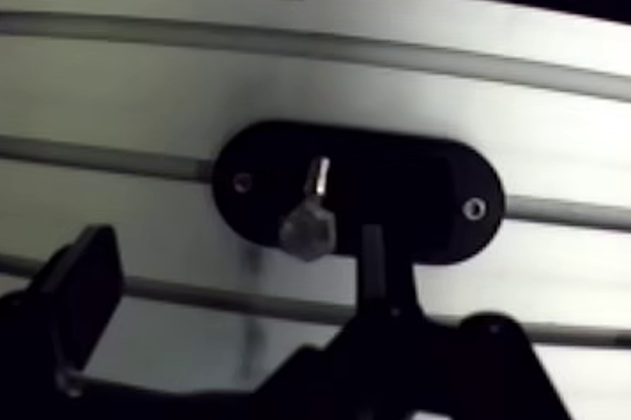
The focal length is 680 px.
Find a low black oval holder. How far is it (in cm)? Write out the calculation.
Location: (414, 184)
Edge pixels: (212, 176), (503, 209)
Size in the image = sqrt((503 - 212)^2 + (209 - 176)^2) = 293 px
True size: about 10.4 cm
Depth = focal length * true size / size in the image = 680 * 10.4 / 293 = 24.1 cm
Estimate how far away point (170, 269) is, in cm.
25.4
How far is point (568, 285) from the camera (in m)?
0.253
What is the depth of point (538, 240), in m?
0.250
